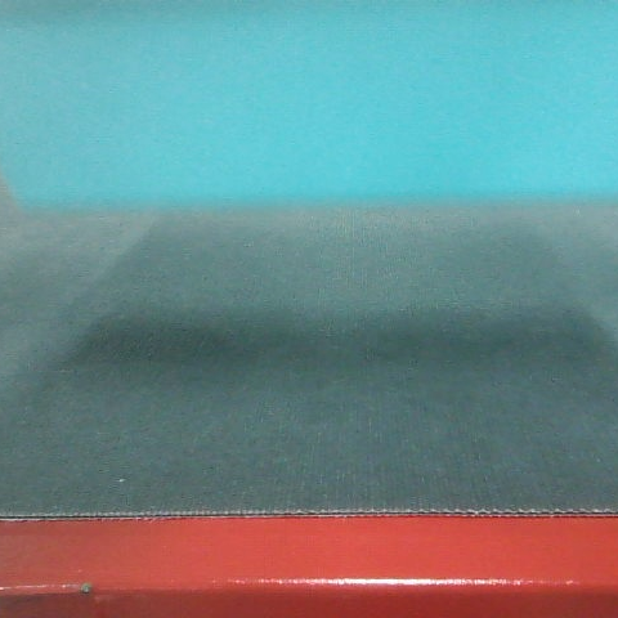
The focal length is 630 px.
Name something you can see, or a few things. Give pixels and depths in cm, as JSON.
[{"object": "dark conveyor belt", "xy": [541, 357], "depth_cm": 37.2}]
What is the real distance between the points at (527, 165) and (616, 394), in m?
0.139
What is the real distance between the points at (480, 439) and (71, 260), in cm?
39.5
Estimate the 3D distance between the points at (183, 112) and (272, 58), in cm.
4.4
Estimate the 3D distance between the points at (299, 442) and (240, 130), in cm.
14.5
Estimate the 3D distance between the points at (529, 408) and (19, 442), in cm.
25.2
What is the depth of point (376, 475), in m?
0.277
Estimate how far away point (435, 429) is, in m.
0.307
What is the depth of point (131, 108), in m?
0.261
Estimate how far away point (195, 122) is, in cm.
26.3
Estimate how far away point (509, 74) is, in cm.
24.3
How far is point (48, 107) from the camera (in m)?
0.261
